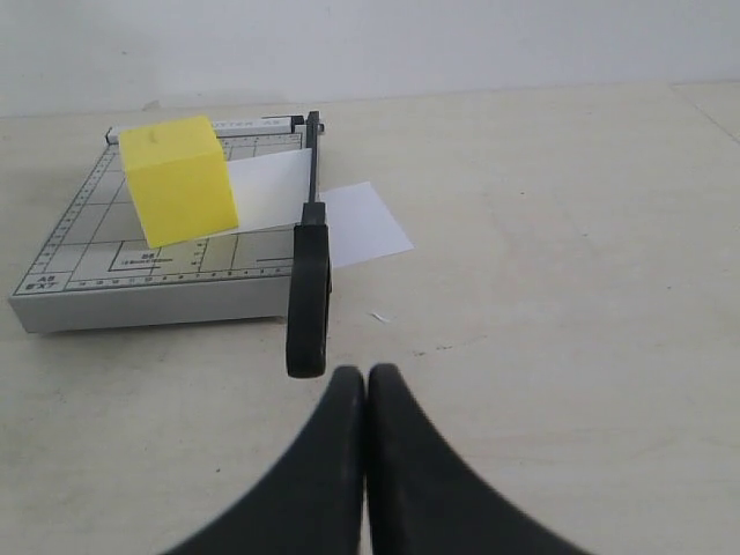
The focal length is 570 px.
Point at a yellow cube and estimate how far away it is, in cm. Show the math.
Position in the image: (176, 170)
Edges: (164, 122), (193, 238)
Span in pixels = √((193 - 164)² + (238 - 122)²) = 120 px
True span ≈ 8.2 cm
Depth = focal length · true span / span in pixels = 570 · 8.2 / 120 = 39.0 cm
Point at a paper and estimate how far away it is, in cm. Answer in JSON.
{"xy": [365, 231], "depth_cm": 45.4}
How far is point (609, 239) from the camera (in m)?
0.431
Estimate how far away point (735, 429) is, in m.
0.298
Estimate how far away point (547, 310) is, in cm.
37.3
